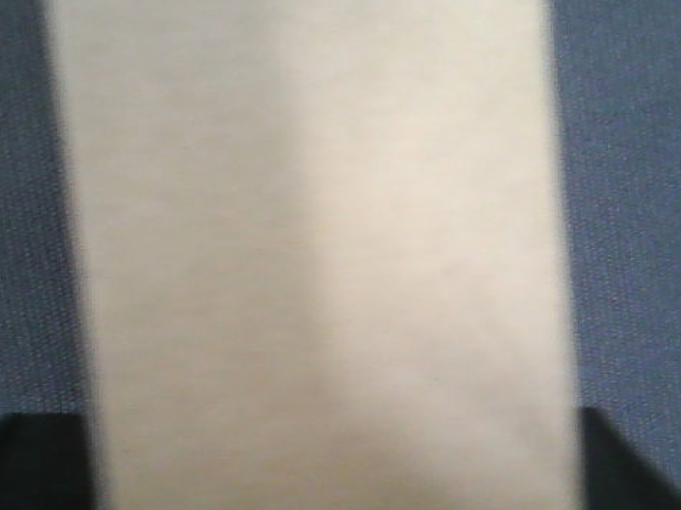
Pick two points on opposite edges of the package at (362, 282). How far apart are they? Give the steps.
Real size ≈ 5.2 cm
Edges: (84, 303), (565, 268)
Apparent size = √((565 − 84)² + (303 − 268)²) = 482 px
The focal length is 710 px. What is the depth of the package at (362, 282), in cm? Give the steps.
Depth = focal length × real size / apparent size = 710 × 5.2 / 482 = 7.7 cm
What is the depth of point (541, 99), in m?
0.08
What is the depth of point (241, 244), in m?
0.08
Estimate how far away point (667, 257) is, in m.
0.23
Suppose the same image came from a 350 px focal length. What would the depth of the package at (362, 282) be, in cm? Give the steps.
Depth = focal length × real size / apparent size = 350 × 5.2 / 482 = 3.8 cm
